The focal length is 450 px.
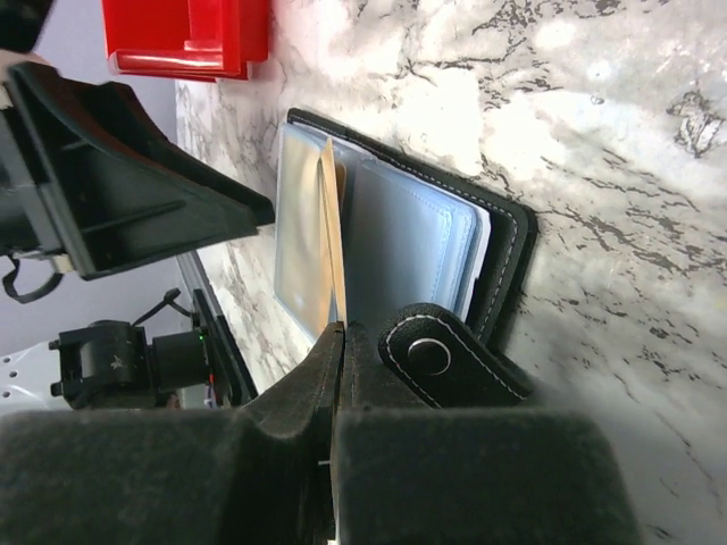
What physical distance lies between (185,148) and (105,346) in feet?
0.840

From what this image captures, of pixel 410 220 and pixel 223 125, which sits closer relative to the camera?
pixel 410 220

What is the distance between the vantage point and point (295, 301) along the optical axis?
0.730 feet

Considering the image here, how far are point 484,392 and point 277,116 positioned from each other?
0.212 meters

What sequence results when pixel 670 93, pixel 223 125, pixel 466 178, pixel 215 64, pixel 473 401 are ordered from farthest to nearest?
pixel 223 125 → pixel 215 64 → pixel 466 178 → pixel 473 401 → pixel 670 93

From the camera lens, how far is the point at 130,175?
0.700 feet

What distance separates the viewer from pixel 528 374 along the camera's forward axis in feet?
0.387

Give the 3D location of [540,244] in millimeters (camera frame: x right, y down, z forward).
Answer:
(43, -8, 110)

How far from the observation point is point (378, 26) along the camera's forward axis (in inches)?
6.28

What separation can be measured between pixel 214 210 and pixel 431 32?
0.445 ft

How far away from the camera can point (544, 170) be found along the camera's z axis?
0.107m

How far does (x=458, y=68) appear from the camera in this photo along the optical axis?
0.127 meters

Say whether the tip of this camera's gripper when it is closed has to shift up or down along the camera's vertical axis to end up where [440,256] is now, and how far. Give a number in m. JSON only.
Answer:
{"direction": "up", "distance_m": 0.025}

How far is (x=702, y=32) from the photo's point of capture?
0.076 meters

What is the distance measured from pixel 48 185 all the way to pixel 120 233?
37mm

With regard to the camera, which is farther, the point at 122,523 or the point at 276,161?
the point at 276,161

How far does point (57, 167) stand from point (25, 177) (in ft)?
0.054

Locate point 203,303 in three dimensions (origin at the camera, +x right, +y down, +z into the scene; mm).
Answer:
(-199, 34, 542)

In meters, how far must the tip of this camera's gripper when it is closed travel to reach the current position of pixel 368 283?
0.023

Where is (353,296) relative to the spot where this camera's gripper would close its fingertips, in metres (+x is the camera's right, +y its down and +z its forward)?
(0.001, -0.011, 0.024)

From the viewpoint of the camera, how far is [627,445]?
0.316 feet

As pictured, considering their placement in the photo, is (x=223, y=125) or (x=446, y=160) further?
(x=223, y=125)

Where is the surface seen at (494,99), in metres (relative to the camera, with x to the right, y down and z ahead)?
(0.034, -0.047, 0.117)

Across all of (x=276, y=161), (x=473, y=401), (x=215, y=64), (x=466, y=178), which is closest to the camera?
(x=473, y=401)

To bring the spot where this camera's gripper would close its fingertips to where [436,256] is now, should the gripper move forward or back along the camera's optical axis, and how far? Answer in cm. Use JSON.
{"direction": "back", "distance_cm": 2.1}

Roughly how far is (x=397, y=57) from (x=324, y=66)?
0.059 m

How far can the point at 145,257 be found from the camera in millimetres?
225
